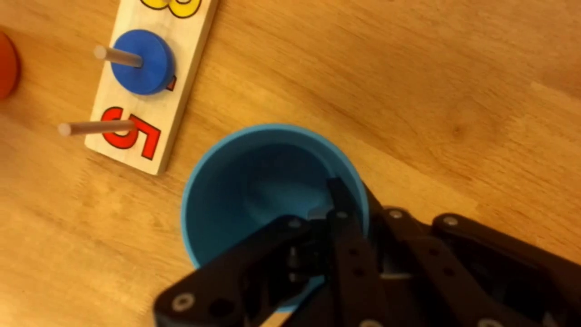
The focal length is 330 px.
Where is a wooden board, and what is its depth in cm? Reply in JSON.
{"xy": [178, 21], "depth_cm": 20.5}
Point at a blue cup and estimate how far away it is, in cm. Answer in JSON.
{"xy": [257, 180], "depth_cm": 20.2}
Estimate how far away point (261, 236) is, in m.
0.111
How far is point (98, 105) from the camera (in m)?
0.221
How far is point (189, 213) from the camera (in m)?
0.147
